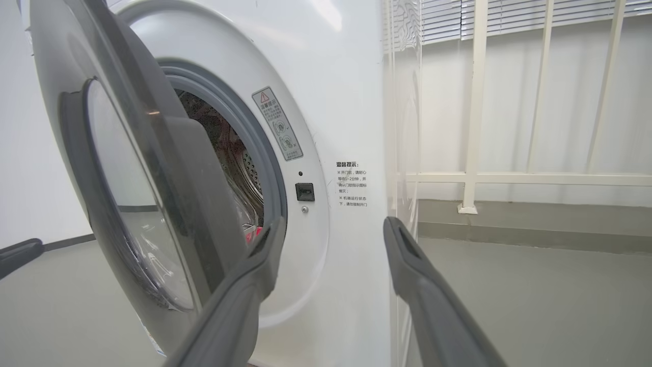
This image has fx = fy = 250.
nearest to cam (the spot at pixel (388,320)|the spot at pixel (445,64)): the spot at pixel (388,320)
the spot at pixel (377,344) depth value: 32.5 cm
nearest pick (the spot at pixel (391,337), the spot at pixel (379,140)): the spot at pixel (379,140)
